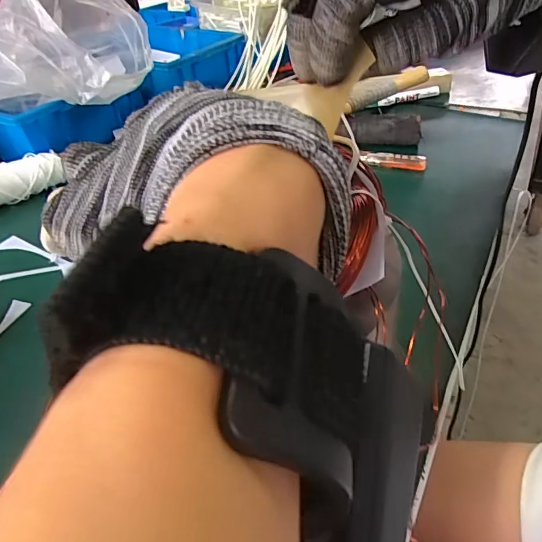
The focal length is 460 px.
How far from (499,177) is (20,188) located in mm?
558

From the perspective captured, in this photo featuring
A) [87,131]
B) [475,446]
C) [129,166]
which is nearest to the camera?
[129,166]

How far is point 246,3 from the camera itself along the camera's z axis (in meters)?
0.751

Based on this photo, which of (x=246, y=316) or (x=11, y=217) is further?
(x=11, y=217)

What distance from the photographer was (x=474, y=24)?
0.175 m

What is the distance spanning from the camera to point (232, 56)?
0.720m

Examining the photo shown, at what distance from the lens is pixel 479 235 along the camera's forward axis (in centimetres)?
42.6

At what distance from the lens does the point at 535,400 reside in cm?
103.1

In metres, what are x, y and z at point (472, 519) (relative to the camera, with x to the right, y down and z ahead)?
(0.193, 0.232, 0.436)

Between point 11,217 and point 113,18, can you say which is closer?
point 11,217

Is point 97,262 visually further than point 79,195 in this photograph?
No

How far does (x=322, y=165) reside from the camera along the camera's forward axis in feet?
0.366

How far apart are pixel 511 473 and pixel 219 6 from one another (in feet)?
2.658

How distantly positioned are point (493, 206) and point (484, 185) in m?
0.045

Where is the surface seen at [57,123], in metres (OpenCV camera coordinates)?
(-0.261, -0.187, 0.583)

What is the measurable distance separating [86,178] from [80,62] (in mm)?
423

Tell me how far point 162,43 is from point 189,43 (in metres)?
0.061

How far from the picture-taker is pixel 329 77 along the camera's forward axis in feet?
0.586

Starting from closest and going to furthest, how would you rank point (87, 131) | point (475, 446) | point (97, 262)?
point (97, 262)
point (475, 446)
point (87, 131)

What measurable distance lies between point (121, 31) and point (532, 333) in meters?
1.181

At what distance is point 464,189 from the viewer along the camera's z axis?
1.606 feet

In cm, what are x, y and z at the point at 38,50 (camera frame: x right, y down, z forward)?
(-25.2, -24.6, 51.1)

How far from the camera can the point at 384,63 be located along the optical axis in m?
0.181
